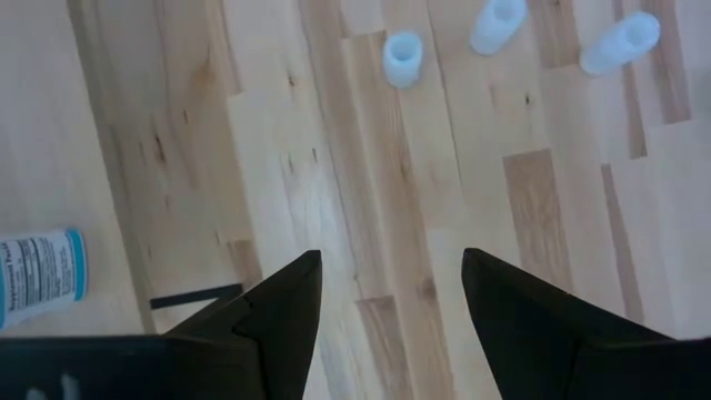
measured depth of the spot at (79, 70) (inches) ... 9.0
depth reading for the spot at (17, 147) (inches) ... 9.3
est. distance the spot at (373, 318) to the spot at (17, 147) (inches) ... 12.6
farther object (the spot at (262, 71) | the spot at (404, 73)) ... spot at (262, 71)
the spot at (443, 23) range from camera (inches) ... 13.8
